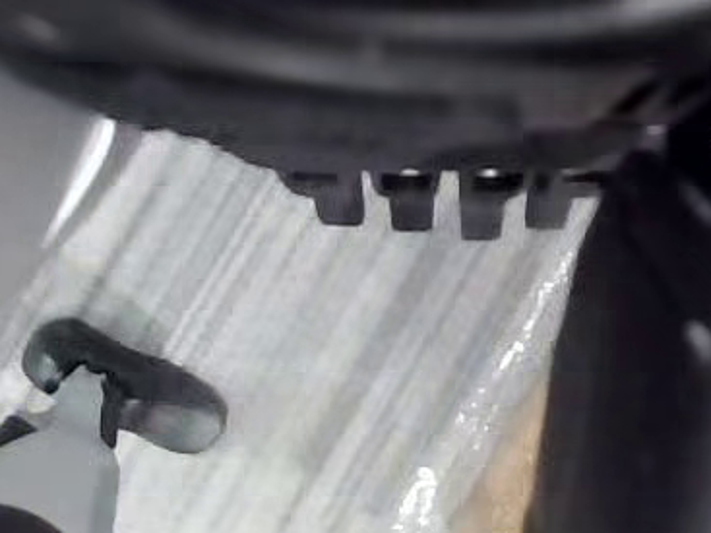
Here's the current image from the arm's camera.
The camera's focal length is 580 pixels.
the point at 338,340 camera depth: 65.8 cm
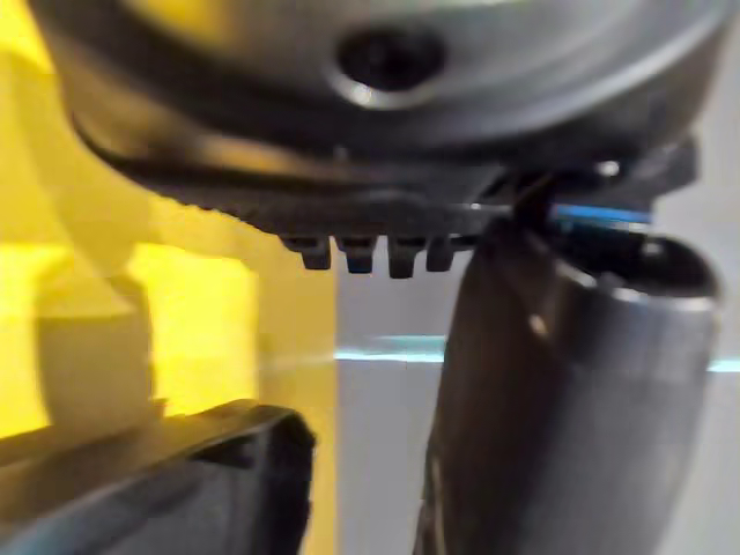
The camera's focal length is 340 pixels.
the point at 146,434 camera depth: 11.6 cm
